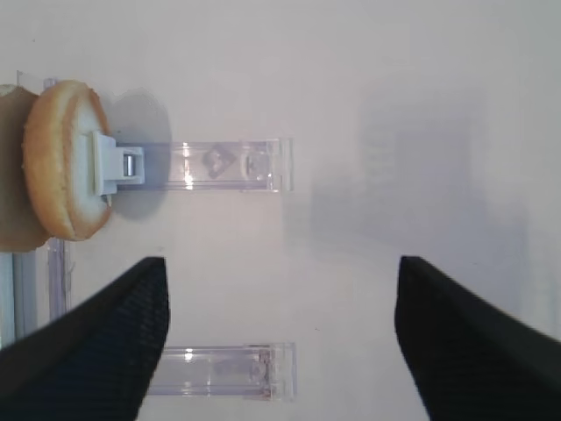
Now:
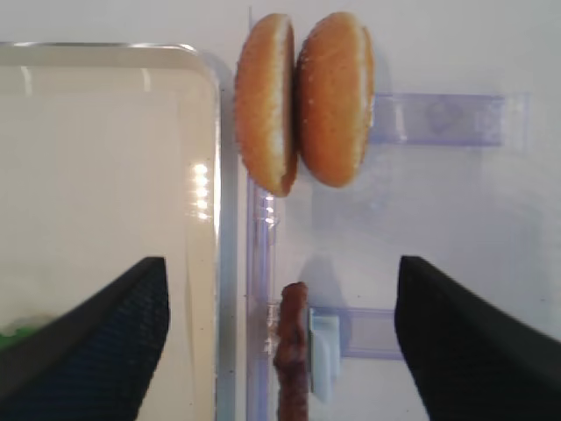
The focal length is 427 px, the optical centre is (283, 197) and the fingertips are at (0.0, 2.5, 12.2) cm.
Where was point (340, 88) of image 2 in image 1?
[35, 155]
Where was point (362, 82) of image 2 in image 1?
[56, 149]
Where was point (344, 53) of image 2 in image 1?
[39, 123]
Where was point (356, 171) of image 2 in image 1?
[69, 228]
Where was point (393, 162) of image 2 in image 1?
[176, 207]
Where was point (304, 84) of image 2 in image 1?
[21, 149]
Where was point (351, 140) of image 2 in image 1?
[52, 201]
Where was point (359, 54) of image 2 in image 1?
[54, 124]
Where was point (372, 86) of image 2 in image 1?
[66, 152]
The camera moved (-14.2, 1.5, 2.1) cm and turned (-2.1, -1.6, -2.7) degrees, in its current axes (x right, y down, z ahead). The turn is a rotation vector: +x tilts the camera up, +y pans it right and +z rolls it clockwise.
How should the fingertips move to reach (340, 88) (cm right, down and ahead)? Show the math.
In image 1: (35, 155)
Lens distortion: small
Without the rotation = (35, 155) rotated by (2.1, 1.6, 2.7) degrees = (52, 129)
Parallax in x = 52 − 340 = -288 px
Pixels from centre = 52 − 283 = -231 px
Depth = (focal length × move right − pixels from centre × move ahead) ÷ parallax = (427 × (-14.2) − (-231) × 2.1) ÷ (-288) = (-6063.4 − (-485.1)) ÷ (-288) = -5578.3 ÷ (-288) = 19.4 cm
Right of the camera = (x − centre x) × depth ÷ focal length = (340 − 283) × 19.4 ÷ 427 = 2.6 cm
Down from the camera = (y − centre y) × depth ÷ focal length = (88 − 197) × 19.4 ÷ 427 = -5.0 cm
From the fingertips = (right, down, depth) − fingertips = (2.6, -5.0, 19.4) − (0.0, 2.5, 12.2) = (2.6, -7.5, 7.2) cm
Between the fingers? no
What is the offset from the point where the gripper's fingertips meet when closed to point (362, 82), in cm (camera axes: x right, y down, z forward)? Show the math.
In image 1: (56, 149)
Lens distortion: small
Without the rotation = (56, 149) rotated by (2.1, 1.6, 2.7) degrees = (73, 124)
Parallax in x = 73 − 362 = -289 px
Pixels from centre = 73 − 283 = -210 px
Depth = (focal length × move right − pixels from centre × move ahead) ÷ parallax = (427 × (-14.2) − (-210) × 2.1) ÷ (-289) = (-6063.4 − (-441)) ÷ (-289) = -5622.4 ÷ (-289) = 19.5 cm
Right of the camera = (x − centre x) × depth ÷ focal length = (362 − 283) × 19.5 ÷ 427 = 3.6 cm
Down from the camera = (y − centre y) × depth ÷ focal length = (82 − 197) × 19.5 ÷ 427 = -5.3 cm
From the fingertips = (right, down, depth) − fingertips = (3.6, -5.3, 19.5) − (0.0, 2.5, 12.2) = (3.6, -7.8, 7.3) cm
Between the fingers? no
